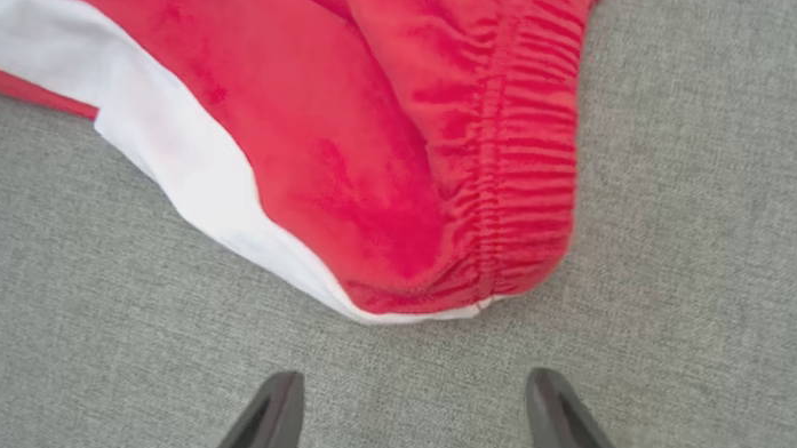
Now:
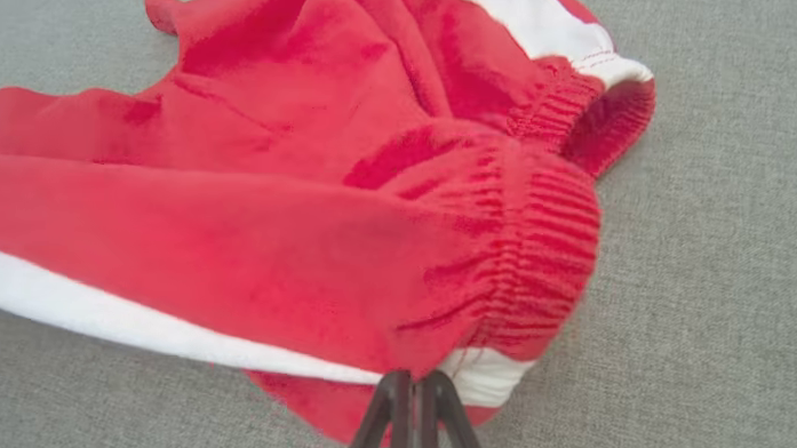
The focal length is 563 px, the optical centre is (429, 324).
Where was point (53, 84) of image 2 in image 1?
out of view
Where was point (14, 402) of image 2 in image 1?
[38, 137]
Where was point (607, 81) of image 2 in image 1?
out of view
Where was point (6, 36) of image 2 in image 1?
out of view
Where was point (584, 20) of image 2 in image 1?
out of view
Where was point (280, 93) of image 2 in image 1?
out of view
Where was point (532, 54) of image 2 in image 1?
out of view
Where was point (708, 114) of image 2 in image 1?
out of view
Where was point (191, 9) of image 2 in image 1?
out of view
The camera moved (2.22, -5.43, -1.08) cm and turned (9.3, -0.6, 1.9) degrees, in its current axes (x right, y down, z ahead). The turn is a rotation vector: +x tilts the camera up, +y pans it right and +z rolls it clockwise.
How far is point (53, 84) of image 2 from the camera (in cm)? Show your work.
In image 1: out of view, so can't triangulate
Depth ≈ 27.6 cm
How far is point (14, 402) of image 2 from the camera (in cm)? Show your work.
In image 1: (38, 137)
Lens distortion: small
Corrected for the turn = (38, 137) rotated by (-9.3, 0.6, -1.9) degrees = (57, 247)
Shift in y = 247 - 402 = -155 px
Pixels from centre = 247 - 324 = -77 px
Depth = (focal length · move down - pixels from centre · move ahead) / shift = (563 · (-5.43) - (-77) · (-1.08)) / (-155) = (-3057.09 - 83.16) / (-155) = -3140.25 / (-155) = 20.3 cm
